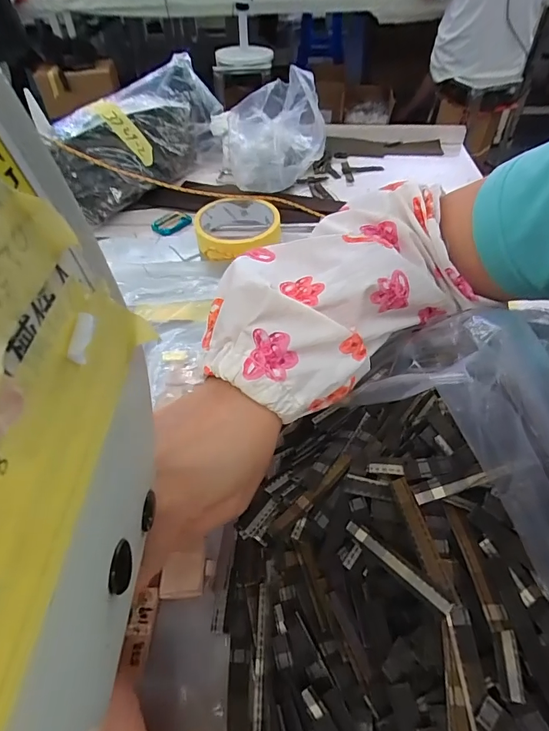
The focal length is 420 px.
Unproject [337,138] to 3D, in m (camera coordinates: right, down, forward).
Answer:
(0.096, -0.345, 0.626)

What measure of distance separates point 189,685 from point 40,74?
95.68 inches

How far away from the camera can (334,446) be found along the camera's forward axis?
0.244 m

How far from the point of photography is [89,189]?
1.557 feet

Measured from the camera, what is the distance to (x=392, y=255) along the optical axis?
239 millimetres

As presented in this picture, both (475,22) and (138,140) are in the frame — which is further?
(475,22)

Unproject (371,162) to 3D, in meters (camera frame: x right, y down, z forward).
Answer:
(0.140, -0.293, 0.598)

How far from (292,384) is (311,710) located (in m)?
0.138

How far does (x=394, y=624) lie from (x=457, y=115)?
2.531 m

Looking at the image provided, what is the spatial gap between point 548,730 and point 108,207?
0.535 metres

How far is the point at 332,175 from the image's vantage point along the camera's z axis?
57.3cm

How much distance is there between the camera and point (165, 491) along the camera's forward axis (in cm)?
19.0

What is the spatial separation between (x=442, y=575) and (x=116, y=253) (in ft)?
1.344

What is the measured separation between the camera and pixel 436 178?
0.612m

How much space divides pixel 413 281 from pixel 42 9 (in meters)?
2.600

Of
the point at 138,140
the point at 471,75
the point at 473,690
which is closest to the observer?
the point at 473,690

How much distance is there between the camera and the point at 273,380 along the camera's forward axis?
0.209 meters

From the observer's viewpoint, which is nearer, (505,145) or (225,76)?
(225,76)

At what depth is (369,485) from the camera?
0.718 feet

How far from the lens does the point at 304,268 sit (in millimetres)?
246

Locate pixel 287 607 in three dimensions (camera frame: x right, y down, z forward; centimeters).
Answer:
(0.6, 11.7, 20.6)

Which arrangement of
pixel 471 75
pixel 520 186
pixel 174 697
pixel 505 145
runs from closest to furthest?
pixel 174 697
pixel 520 186
pixel 471 75
pixel 505 145

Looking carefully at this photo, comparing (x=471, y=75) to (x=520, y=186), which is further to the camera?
(x=471, y=75)
